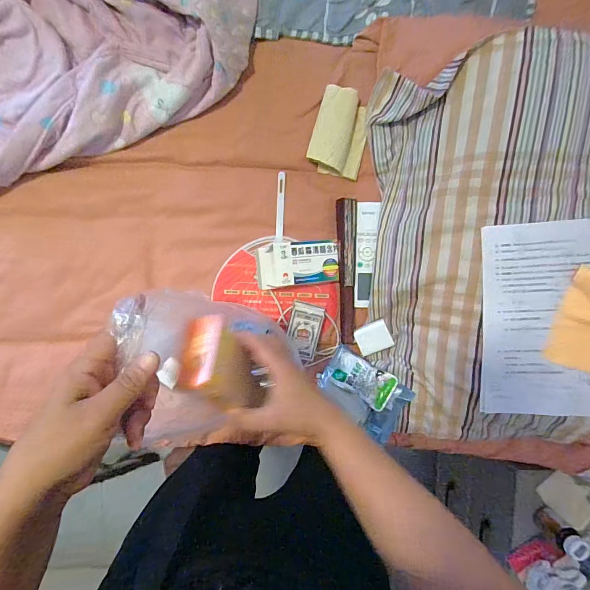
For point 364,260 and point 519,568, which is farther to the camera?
point 519,568

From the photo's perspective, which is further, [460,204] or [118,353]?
[460,204]

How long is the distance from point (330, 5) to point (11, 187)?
0.653m

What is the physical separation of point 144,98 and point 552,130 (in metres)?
0.649

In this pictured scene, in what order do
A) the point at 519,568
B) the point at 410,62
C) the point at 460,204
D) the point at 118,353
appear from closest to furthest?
the point at 118,353
the point at 460,204
the point at 410,62
the point at 519,568

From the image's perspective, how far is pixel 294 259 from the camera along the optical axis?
58.6 centimetres

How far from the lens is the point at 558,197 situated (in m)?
0.502

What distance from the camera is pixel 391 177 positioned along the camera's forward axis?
0.619 metres

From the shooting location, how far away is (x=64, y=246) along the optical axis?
24.41 inches

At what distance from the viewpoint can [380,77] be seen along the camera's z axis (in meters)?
0.596

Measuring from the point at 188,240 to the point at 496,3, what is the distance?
0.714 meters

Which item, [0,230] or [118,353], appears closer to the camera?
[118,353]

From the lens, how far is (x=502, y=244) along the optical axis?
51.9 centimetres

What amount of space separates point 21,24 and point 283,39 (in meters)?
0.434

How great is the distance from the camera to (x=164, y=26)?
1.847 feet

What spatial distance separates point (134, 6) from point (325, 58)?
0.326 metres

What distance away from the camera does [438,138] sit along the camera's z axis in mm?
565

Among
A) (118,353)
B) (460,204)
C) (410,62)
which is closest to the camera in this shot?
(118,353)

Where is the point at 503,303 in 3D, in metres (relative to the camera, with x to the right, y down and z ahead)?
(0.324, 0.013, 0.522)

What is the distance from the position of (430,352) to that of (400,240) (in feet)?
0.656

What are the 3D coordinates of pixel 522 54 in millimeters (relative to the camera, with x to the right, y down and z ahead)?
(351, -370, 515)

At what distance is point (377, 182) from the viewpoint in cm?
62.9

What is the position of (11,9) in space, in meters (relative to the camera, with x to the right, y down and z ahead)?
(-0.463, -0.465, 0.547)
